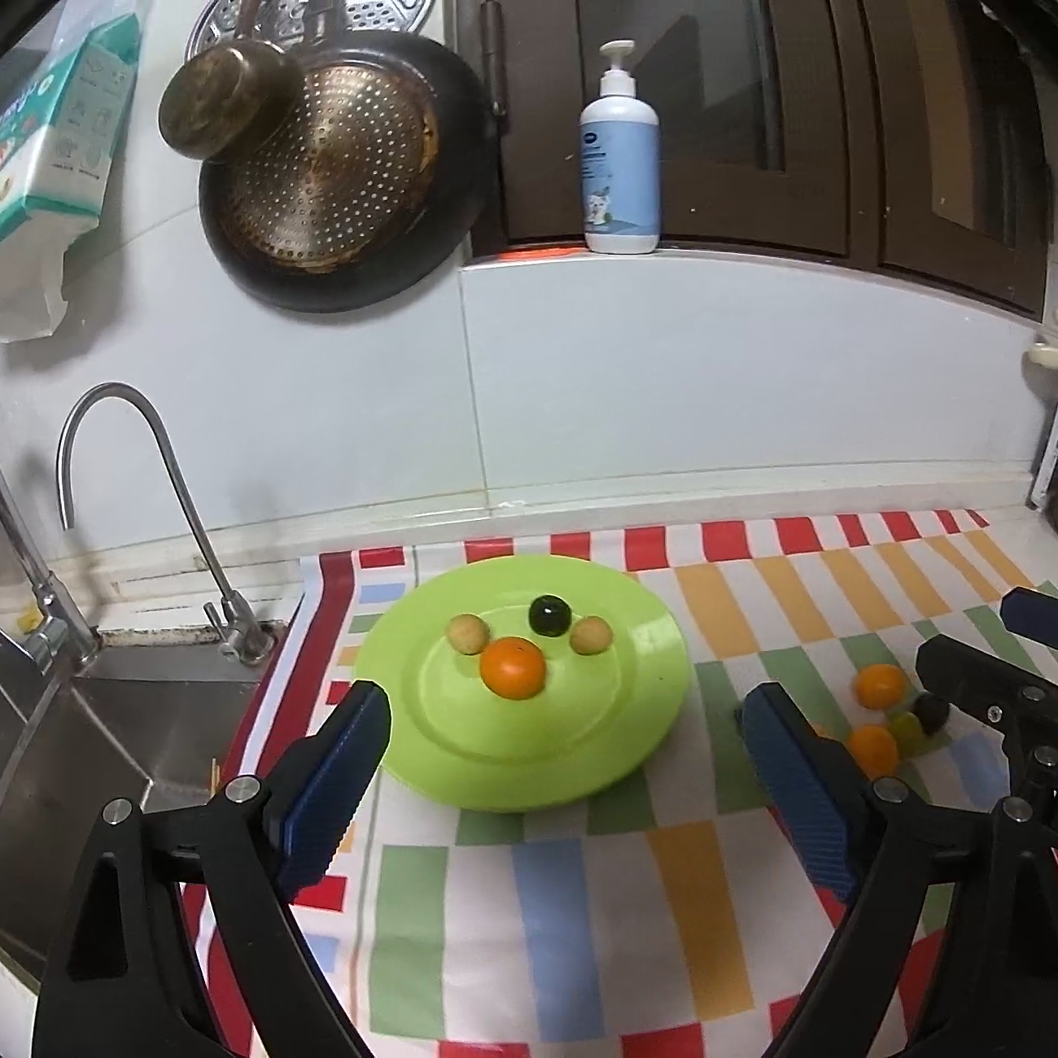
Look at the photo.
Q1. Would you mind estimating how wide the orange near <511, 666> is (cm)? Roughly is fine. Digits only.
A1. 4

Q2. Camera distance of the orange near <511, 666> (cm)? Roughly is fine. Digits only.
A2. 29

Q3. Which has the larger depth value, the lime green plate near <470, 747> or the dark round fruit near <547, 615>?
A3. dark round fruit

